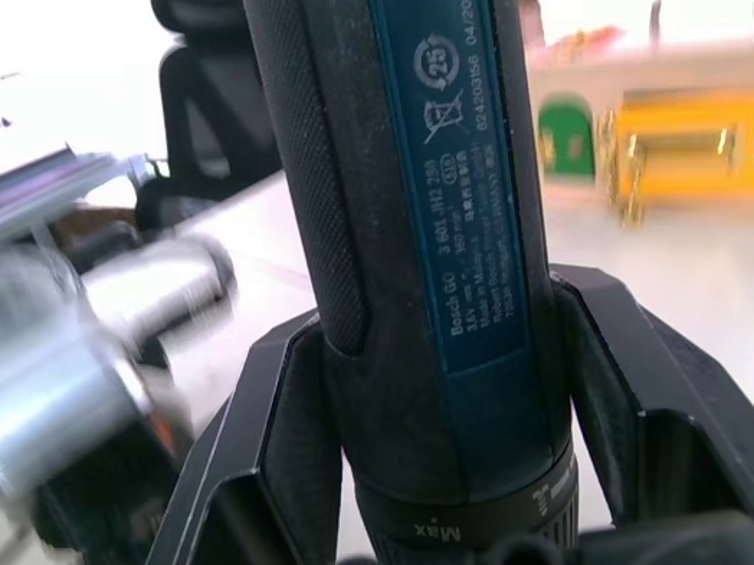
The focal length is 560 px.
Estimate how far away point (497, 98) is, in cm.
6.6
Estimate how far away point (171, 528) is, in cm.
5.8
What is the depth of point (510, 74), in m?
0.07
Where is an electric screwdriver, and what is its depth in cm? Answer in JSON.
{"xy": [387, 26], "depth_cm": 6.1}
